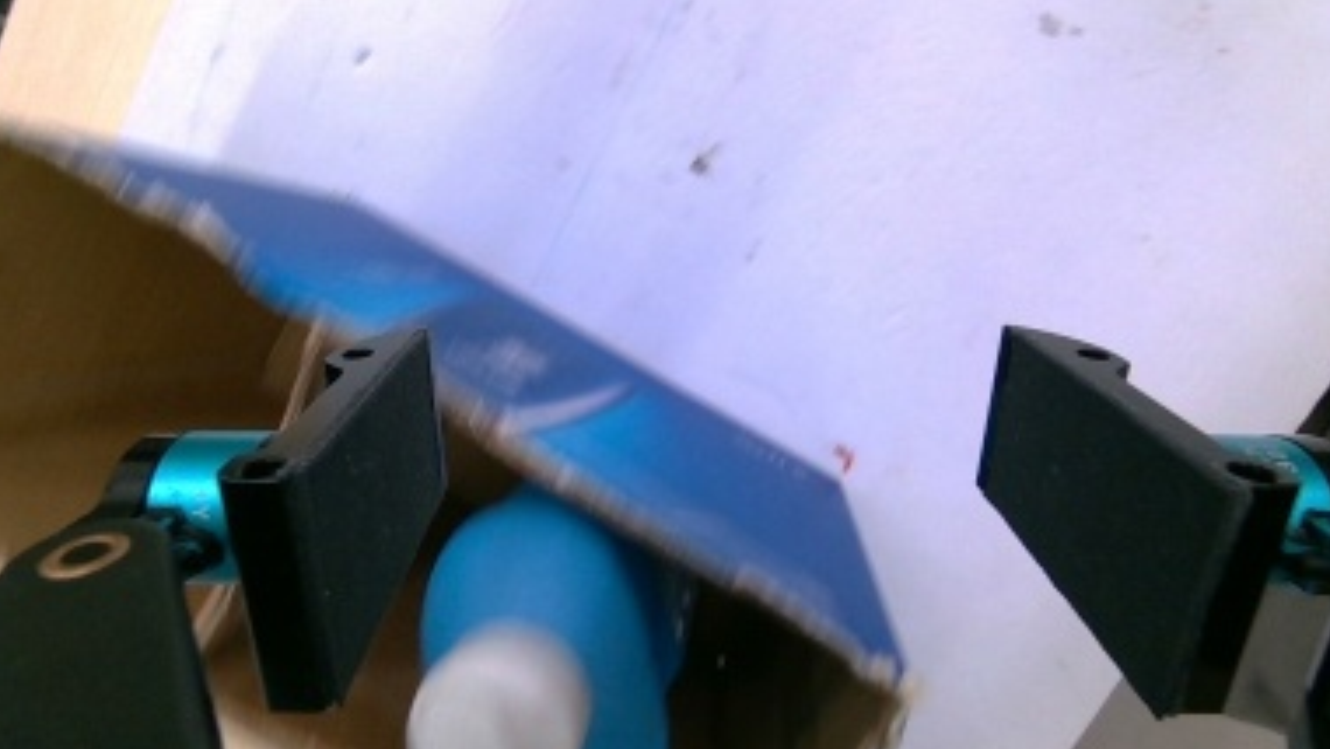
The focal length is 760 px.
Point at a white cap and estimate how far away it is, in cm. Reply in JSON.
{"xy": [502, 712], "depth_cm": 13.7}
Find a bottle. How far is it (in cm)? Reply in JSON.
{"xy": [558, 610], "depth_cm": 15.6}
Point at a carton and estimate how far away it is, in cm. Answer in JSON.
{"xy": [138, 288], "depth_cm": 24.8}
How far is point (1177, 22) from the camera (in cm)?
28.8
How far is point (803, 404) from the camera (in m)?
0.32
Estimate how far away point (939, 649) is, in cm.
32.7
